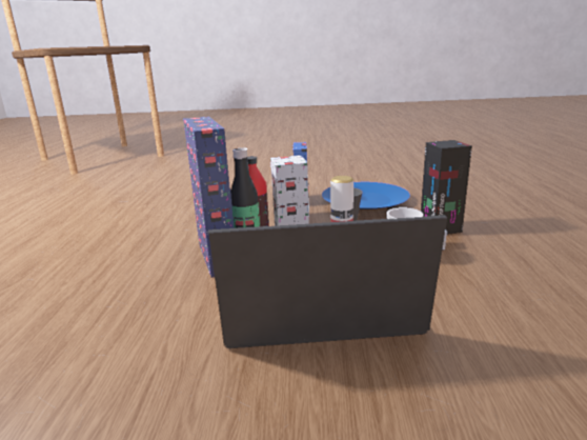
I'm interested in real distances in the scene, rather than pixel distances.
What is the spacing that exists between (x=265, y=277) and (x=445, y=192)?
1.867 ft

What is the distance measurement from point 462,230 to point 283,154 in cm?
103.6

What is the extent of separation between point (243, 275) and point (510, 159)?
1.44 meters

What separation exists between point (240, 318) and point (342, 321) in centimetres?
15.2

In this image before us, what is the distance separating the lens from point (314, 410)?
0.55 m

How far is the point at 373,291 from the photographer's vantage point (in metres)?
0.65

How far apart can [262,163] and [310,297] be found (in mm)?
1213

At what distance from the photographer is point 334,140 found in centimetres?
219.1

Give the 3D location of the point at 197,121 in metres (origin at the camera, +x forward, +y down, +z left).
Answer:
(0.901, -0.197, 0.193)

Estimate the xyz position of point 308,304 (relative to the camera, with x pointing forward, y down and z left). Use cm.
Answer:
(64.7, 12.3, -2.2)

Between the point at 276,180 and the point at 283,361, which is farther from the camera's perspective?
the point at 276,180

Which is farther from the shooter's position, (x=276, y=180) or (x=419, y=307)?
(x=276, y=180)

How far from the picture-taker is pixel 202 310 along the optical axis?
30.78 inches

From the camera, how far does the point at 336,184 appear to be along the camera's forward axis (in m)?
1.04

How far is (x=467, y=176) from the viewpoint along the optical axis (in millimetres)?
1015

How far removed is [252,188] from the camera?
944mm

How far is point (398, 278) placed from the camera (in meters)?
0.64

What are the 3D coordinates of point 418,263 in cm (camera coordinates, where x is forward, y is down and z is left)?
(62.9, 6.1, -17.4)

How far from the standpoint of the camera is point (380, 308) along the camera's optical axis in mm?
661

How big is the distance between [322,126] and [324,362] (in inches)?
82.20
